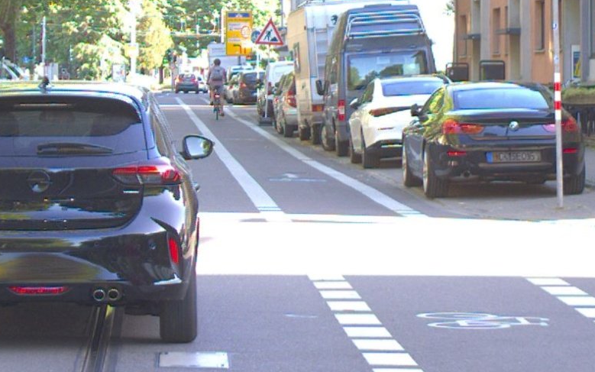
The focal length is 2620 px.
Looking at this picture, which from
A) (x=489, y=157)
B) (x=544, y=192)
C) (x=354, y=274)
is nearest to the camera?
(x=354, y=274)

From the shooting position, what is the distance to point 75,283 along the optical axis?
13517 mm

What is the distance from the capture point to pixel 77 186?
13569 mm

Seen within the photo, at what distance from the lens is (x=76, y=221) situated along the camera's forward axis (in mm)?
13535

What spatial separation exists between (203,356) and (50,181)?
1.34 meters

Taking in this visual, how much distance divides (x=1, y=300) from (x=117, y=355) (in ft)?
3.74

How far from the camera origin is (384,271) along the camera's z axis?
20.0 meters

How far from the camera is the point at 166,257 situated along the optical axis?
44.4ft

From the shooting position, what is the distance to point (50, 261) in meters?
13.5

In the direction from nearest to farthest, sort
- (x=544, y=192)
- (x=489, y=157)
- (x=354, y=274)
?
(x=354, y=274), (x=489, y=157), (x=544, y=192)

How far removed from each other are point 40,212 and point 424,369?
85.3 inches

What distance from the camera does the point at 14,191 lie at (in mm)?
13674

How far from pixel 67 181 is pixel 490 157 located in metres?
17.0

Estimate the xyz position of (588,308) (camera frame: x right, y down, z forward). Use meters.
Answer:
(1.89, 0.79, 17.12)

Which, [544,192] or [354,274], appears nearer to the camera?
[354,274]

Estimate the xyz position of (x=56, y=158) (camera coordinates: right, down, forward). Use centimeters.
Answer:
(-126, -14, 1365)

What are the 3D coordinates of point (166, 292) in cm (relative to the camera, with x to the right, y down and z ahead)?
(-68, 55, 1359)

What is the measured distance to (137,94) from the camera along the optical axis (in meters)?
14.4

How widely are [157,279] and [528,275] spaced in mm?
6492

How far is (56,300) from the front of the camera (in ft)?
44.4

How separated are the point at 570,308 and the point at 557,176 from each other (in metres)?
13.8

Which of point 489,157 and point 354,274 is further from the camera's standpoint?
point 489,157
